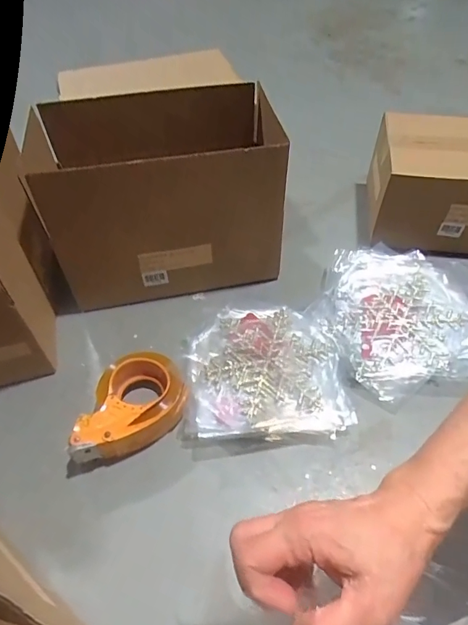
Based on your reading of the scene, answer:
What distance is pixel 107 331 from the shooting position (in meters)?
0.714

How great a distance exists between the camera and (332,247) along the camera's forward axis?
87.0 centimetres

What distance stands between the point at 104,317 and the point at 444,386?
538 millimetres

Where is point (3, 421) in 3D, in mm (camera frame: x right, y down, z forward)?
(-318, 150, 617)

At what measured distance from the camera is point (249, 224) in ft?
2.322

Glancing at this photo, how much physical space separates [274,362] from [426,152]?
442mm

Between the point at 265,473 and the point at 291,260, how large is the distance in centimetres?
40.4

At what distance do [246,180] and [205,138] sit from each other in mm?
187

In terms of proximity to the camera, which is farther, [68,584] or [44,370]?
[44,370]

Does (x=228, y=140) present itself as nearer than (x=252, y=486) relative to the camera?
No

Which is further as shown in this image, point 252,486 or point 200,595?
point 252,486

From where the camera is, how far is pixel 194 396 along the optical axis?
1.964 feet

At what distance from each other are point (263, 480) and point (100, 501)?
204 mm

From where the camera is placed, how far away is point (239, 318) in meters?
0.672

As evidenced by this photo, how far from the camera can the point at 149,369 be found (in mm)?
629

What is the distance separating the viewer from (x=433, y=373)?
0.626 metres

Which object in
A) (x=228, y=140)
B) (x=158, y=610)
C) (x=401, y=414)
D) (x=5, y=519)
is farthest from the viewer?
(x=228, y=140)

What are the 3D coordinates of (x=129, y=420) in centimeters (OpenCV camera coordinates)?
(-13.0, 13.5, 55.8)

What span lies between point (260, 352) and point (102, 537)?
30.2 centimetres

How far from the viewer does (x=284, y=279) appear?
2.634 feet

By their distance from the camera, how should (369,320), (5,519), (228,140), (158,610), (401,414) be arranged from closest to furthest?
1. (158,610)
2. (5,519)
3. (401,414)
4. (369,320)
5. (228,140)

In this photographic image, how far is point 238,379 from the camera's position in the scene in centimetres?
61.2

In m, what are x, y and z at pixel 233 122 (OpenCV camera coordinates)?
(0.000, -0.322, 0.739)
